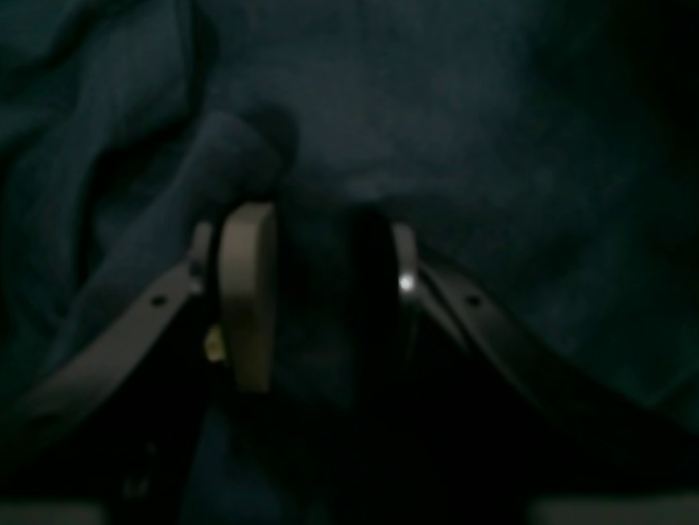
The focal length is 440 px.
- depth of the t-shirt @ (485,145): 0.125 metres
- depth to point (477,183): 0.125 metres
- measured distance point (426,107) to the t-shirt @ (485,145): 0.019 metres
